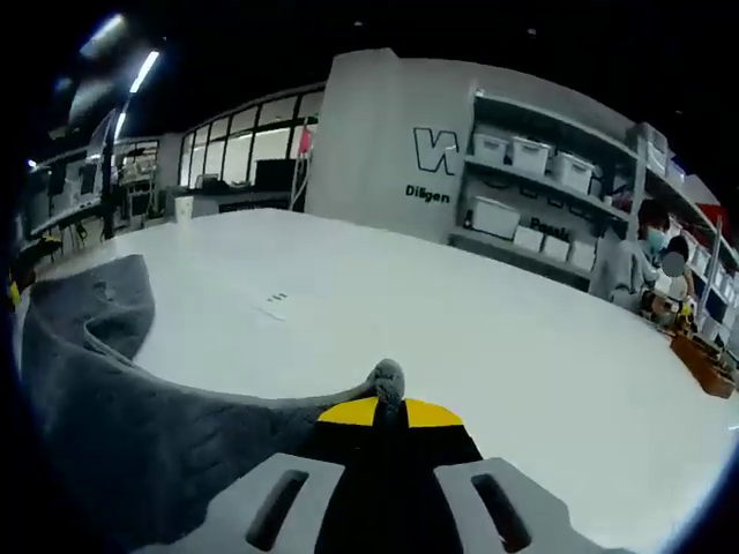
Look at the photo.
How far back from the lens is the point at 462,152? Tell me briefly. About 1.51 m from the camera.
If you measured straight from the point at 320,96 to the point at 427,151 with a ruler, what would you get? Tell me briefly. Around 2.17 m.
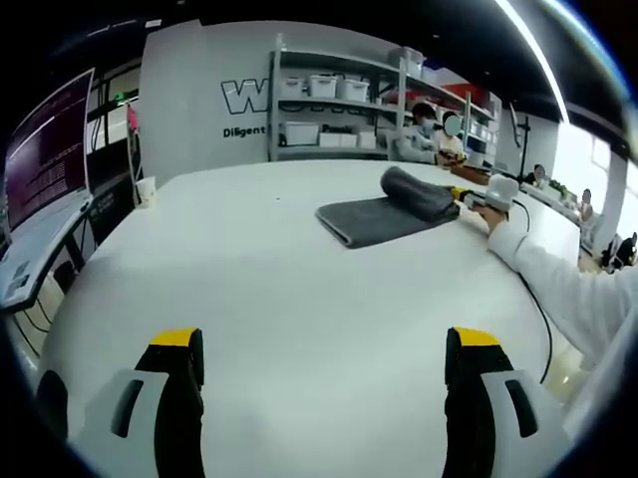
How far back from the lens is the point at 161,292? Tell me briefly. About 0.22 m from the camera.
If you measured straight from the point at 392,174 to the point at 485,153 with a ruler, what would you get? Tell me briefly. Around 5.07 m.
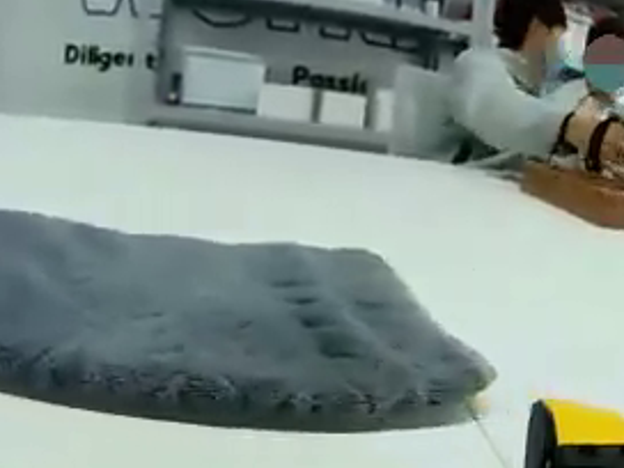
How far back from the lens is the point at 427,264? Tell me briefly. About 0.38 m from the camera.
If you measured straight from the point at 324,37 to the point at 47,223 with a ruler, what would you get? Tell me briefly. Around 2.50 m.
